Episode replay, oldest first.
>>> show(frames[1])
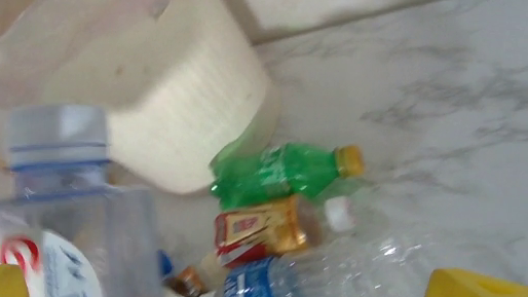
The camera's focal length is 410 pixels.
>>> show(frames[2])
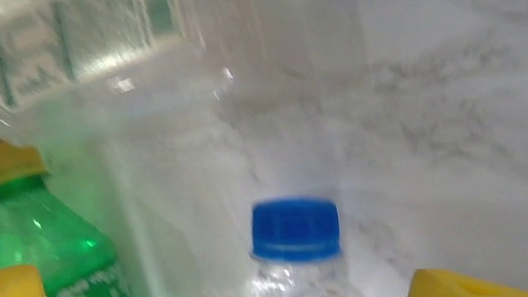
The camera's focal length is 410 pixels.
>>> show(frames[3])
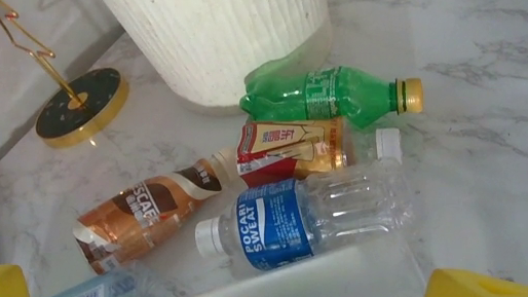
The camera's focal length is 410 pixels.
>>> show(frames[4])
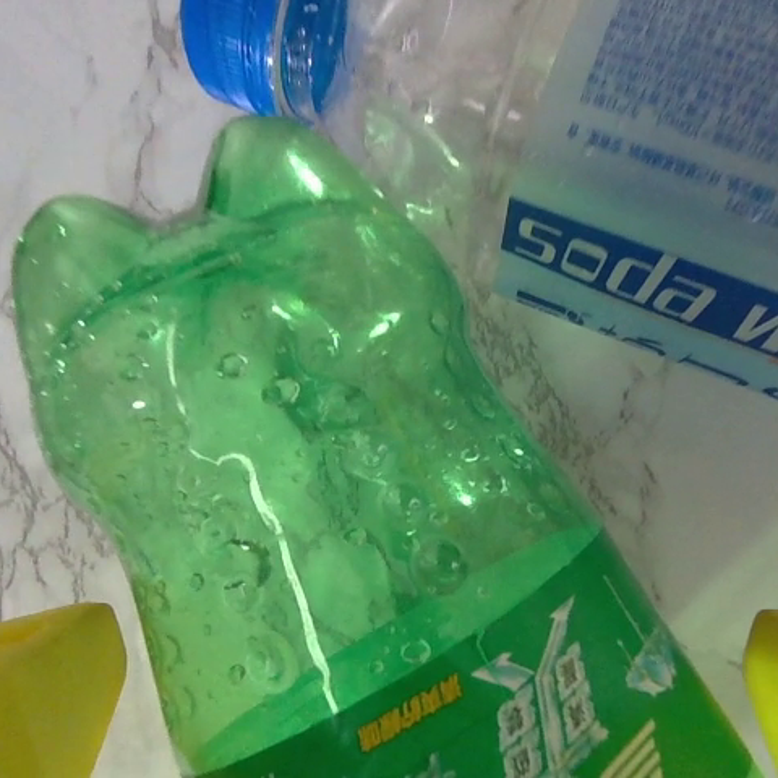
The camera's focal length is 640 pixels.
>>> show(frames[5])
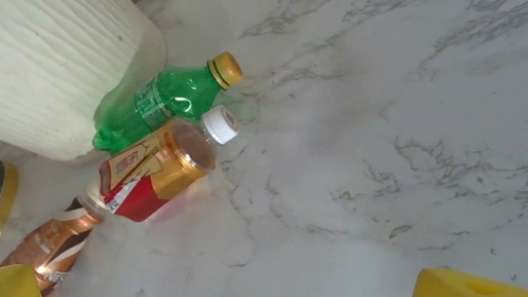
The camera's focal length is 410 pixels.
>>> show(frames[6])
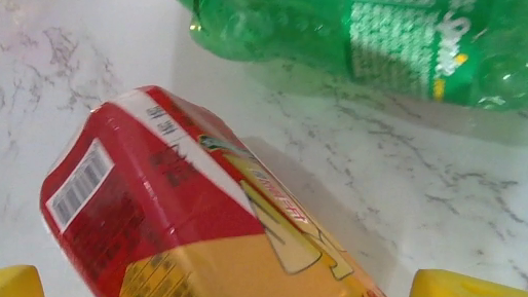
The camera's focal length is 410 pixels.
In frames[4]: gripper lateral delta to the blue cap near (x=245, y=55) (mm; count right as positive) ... -33
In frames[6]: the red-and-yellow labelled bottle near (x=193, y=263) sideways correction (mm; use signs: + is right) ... -7
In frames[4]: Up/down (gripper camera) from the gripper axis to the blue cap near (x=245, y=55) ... up
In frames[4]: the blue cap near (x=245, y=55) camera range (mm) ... 109
